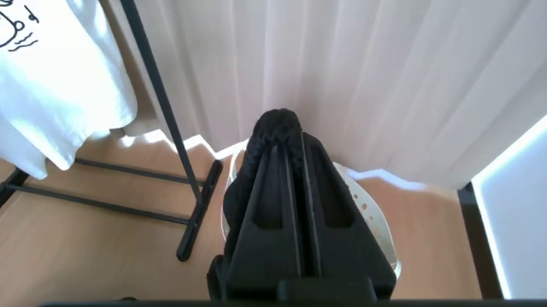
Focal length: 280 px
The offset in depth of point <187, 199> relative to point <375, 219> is 31.9 cm.
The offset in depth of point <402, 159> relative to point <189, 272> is 14.6 cm.
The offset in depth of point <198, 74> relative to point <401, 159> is -15.3 cm.
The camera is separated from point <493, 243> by 87.5 cm.
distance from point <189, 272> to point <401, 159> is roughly 83.3 cm
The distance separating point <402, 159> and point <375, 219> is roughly 39.6 cm.
